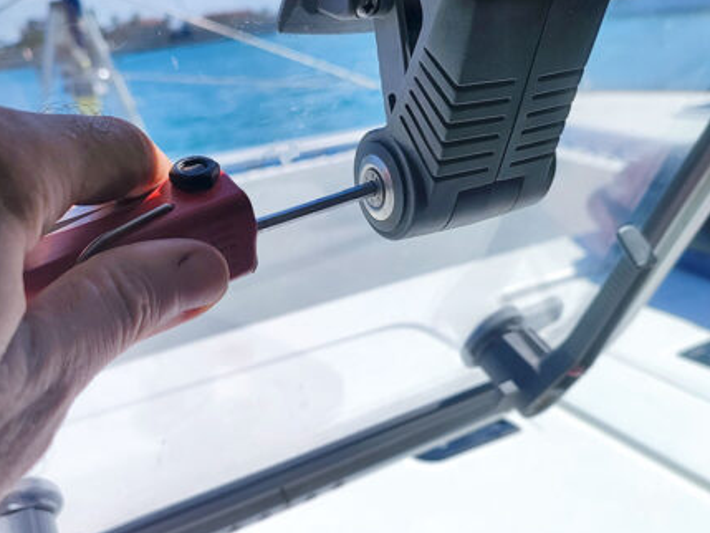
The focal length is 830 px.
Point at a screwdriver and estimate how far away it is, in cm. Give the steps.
Pixel: (176, 219)
Endpoints: (27, 255), (381, 186)
Size in pixels = sqrt((381 - 27)**2 + (255 - 186)**2) = 361 px
True size ~ 9.8 cm
Depth = focal length * true size / size in pixels = 830 * 9.8 / 361 = 22.5 cm
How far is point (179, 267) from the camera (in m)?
0.215
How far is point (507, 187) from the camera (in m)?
0.256
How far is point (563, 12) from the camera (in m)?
0.224
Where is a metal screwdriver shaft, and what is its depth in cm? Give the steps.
Pixel: (318, 206)
Endpoints: (257, 224), (379, 186)
Size in pixels = sqrt((379 - 257)**2 + (224 - 186)**2) = 128 px
True size ~ 3.9 cm
Depth = focal length * true size / size in pixels = 830 * 3.9 / 128 = 25.3 cm
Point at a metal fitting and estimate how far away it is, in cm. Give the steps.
Pixel: (384, 189)
Endpoints: (371, 154), (384, 219)
Size in pixels = sqrt((384 - 371)**2 + (219 - 154)**2) = 66 px
True size ~ 2.1 cm
Depth = focal length * true size / size in pixels = 830 * 2.1 / 66 = 26.4 cm
